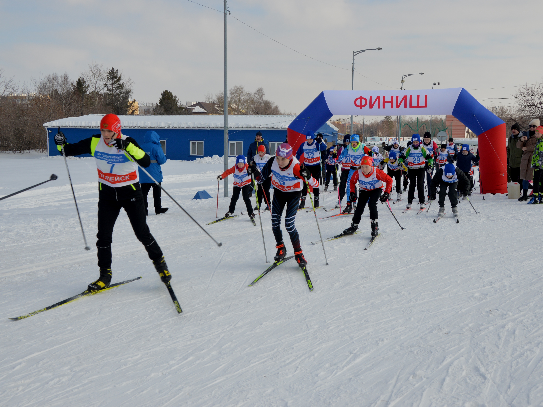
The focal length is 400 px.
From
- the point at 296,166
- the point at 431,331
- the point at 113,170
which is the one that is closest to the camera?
the point at 431,331

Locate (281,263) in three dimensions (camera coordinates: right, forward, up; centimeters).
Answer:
(12, 510, -78)

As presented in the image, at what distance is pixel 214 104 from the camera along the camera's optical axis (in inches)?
2662

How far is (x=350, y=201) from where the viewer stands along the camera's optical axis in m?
6.59

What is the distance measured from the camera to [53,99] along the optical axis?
3842 cm

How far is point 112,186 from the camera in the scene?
398cm

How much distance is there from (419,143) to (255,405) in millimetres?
7455

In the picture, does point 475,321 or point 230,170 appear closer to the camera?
point 475,321

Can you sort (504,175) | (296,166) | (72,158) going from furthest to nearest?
(72,158) → (504,175) → (296,166)

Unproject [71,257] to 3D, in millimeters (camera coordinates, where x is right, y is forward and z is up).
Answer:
(-2779, 5457, -746)

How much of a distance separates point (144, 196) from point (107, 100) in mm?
50584

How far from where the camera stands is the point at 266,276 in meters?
4.71

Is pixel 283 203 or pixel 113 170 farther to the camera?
pixel 283 203

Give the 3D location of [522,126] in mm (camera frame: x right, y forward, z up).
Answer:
(14192, 22581, 4367)

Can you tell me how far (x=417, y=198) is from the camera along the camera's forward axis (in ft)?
36.3

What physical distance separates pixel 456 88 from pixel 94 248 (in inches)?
397

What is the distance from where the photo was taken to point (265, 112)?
65.2 m

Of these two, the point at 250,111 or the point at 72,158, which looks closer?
the point at 72,158

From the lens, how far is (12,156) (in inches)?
1063

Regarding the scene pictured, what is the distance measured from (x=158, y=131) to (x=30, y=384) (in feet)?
81.8

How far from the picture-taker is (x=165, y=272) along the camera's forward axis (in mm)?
4117

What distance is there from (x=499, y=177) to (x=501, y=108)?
47.3 meters

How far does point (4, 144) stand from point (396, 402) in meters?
37.1
